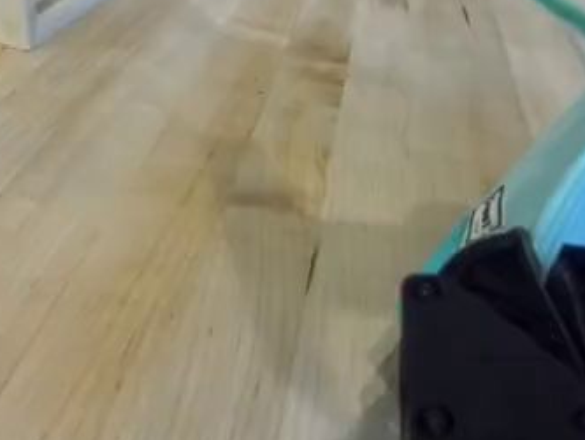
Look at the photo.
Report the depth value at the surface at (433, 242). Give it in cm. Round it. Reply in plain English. I'd say 33 cm.
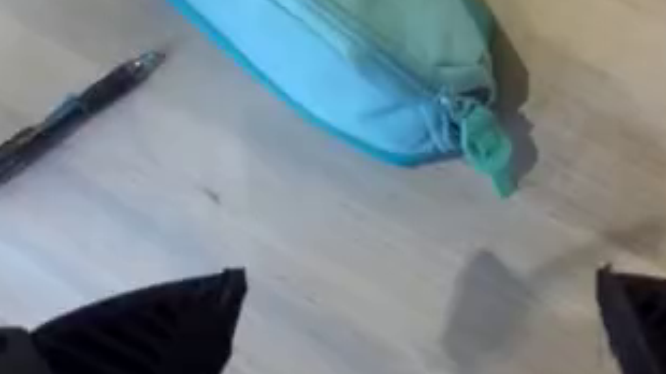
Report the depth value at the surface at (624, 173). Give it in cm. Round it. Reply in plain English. I'd say 32 cm.
